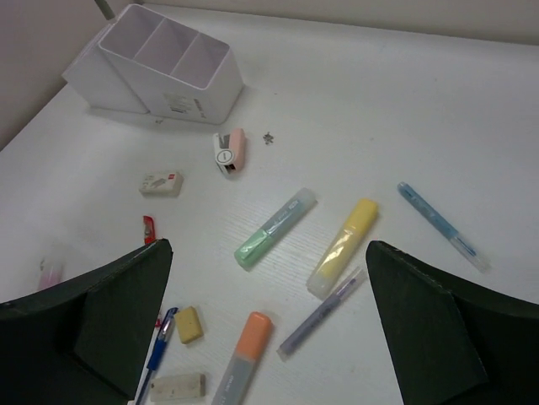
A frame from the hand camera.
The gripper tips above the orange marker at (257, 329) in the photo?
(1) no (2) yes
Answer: 2
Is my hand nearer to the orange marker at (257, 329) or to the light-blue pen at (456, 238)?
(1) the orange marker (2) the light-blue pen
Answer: 1
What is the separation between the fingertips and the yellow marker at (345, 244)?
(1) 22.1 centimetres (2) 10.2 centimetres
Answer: 1
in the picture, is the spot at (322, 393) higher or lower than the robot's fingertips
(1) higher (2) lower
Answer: 2
